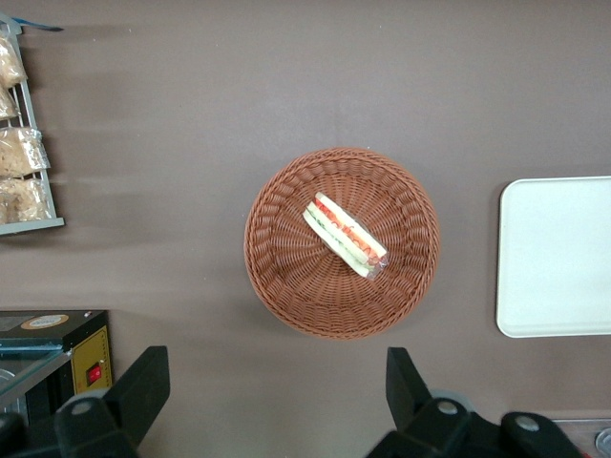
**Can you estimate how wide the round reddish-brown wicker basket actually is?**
11.4 in

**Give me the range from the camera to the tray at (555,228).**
23.8 in

